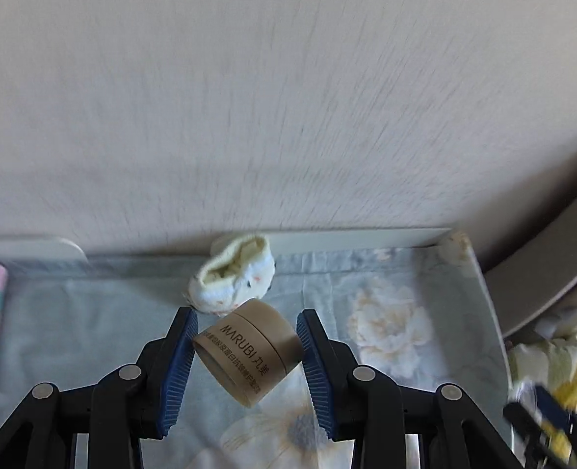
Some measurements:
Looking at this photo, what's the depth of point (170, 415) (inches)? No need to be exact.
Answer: Looks like 3in.
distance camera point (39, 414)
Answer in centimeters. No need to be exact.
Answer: Approximately 5cm.
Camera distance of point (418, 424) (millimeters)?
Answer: 67mm from the camera.
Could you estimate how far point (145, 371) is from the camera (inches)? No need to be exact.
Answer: Point (145, 371) sits about 3in away.
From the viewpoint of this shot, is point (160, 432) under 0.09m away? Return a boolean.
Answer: True
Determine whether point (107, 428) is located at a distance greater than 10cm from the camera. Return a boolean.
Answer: False
